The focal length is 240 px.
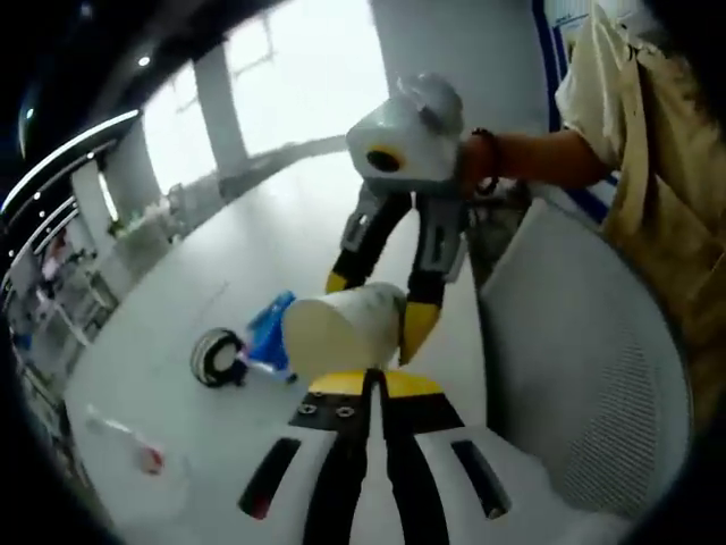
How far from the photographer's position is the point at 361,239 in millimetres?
194

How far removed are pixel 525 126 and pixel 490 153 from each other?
7.666 feet

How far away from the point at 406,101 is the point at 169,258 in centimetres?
109.8

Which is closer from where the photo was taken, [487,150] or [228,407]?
[487,150]

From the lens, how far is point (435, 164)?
0.140 metres

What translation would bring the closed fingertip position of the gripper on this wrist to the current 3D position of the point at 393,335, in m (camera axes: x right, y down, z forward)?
(0.016, -0.007, 0.024)

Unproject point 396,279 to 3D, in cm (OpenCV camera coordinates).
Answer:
(4.4, 2.5, 44.1)

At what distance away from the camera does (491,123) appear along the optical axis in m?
1.736

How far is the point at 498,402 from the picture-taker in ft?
0.763

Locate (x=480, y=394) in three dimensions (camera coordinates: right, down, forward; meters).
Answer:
(0.131, 0.155, 0.241)

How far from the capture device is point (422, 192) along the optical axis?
169 millimetres

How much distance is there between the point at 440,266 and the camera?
15.8cm

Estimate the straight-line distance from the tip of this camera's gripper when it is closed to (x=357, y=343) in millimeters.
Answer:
14

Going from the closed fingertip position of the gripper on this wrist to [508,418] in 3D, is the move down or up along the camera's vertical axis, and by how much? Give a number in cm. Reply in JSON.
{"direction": "down", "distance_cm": 12.0}

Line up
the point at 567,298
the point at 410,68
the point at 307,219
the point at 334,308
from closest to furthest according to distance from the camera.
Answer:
the point at 334,308, the point at 567,298, the point at 307,219, the point at 410,68

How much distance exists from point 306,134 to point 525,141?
96.14 inches

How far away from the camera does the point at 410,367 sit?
11.62 inches

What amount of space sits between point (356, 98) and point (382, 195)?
2259 millimetres

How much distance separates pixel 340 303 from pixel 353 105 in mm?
2359

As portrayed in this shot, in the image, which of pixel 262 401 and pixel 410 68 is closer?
pixel 262 401

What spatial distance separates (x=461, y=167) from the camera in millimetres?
169

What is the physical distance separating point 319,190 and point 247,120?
205.0cm

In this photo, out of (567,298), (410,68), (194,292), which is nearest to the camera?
(567,298)

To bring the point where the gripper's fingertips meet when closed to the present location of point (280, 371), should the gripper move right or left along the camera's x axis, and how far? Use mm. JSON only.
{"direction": "left", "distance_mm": 118}

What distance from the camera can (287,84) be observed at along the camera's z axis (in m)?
1.819

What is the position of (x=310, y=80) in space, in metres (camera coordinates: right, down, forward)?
(-0.609, -1.818, 1.781)

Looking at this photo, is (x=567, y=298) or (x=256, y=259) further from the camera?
(x=256, y=259)
